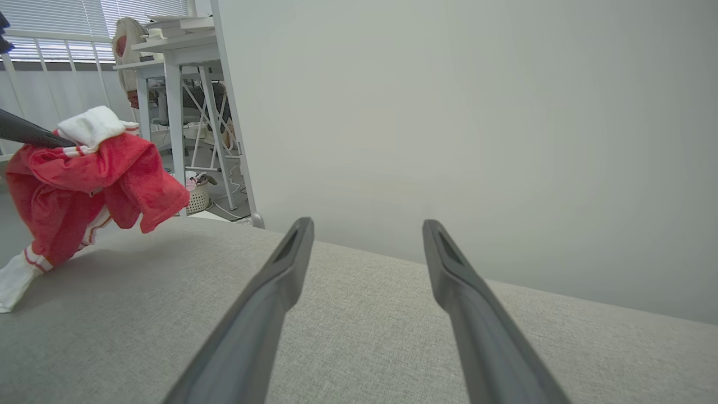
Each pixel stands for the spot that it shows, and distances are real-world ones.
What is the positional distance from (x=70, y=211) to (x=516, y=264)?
666 millimetres

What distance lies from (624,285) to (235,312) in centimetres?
59.8

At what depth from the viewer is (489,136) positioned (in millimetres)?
450

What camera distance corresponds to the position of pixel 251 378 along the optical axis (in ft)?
0.193

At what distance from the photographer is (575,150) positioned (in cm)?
40.1

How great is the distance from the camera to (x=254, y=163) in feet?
2.466

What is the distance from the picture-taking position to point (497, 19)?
38.9 centimetres

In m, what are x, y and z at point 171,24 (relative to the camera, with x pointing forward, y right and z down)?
(0.784, -0.545, -0.517)

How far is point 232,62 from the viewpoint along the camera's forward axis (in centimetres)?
66.0

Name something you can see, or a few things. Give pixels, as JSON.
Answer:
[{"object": "garment", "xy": [84, 191]}]

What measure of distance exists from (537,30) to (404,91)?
0.208m

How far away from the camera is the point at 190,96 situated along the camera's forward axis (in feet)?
7.089

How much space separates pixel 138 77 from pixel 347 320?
1838mm

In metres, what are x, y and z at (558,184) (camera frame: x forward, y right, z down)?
(0.427, 0.318, -0.024)

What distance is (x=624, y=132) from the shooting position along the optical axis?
0.366 metres

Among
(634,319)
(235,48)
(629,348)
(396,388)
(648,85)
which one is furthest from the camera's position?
(235,48)

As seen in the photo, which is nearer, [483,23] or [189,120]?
[483,23]

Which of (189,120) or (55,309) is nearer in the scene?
(55,309)
